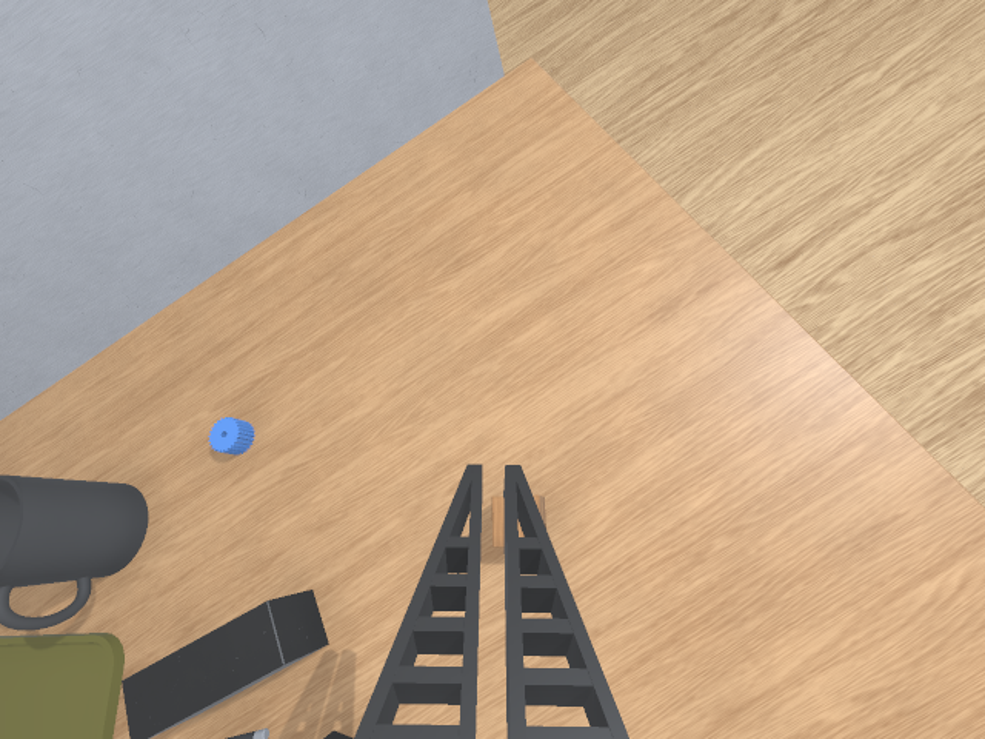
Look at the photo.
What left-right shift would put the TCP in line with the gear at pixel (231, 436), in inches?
10.0 in to the left
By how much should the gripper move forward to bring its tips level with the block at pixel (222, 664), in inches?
Approximately 1.4 in
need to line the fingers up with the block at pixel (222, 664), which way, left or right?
Left
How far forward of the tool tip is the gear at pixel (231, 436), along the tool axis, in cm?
Approximately 21.3 cm
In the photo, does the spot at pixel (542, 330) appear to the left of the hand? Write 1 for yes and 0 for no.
0
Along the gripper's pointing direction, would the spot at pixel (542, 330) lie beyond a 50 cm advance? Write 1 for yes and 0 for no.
0
